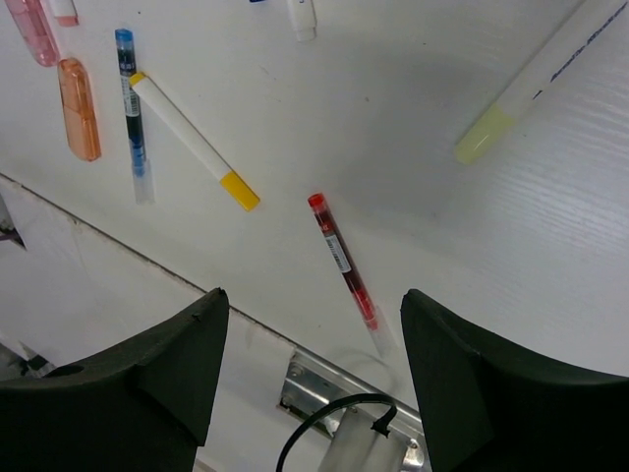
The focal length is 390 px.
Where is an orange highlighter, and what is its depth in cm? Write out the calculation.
Pixel: (80, 117)
Edge pixels: (69, 58), (86, 160)
Span in the image = √((86 − 69)² + (160 − 58)²) = 103 px
Physical span ≈ 8.2 cm
Depth = focal length × physical span / span in the image = 390 × 8.2 / 103 = 31.0 cm
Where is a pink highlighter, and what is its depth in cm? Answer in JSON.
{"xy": [35, 29], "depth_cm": 28.1}
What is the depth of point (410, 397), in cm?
32.8
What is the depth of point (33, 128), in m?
0.365
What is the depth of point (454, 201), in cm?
21.5
